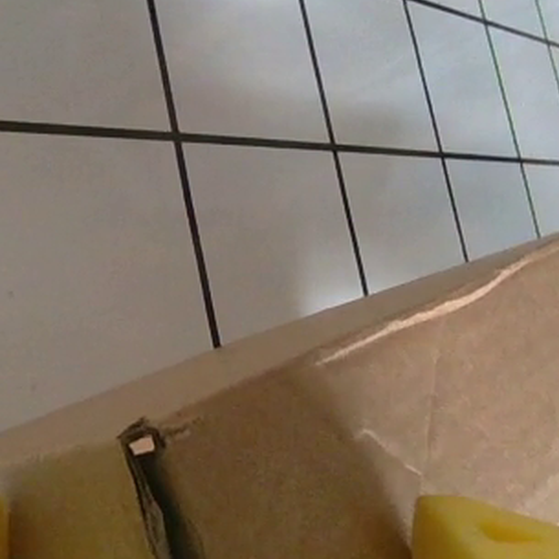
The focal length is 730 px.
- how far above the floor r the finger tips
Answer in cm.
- About 13.4 cm.
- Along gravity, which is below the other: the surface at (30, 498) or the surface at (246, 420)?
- The surface at (30, 498).
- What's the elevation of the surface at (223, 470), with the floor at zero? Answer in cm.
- About 14.9 cm.
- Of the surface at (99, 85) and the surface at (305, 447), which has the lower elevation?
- The surface at (99, 85).
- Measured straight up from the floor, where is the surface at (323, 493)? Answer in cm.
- About 15.0 cm.
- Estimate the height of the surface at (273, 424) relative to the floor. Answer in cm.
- About 14.9 cm.
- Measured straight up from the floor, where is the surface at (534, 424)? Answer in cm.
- About 15.1 cm.
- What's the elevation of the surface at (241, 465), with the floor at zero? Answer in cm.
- About 14.9 cm.
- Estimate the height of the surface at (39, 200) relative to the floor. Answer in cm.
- About 0.0 cm.
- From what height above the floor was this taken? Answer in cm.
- About 21.0 cm.
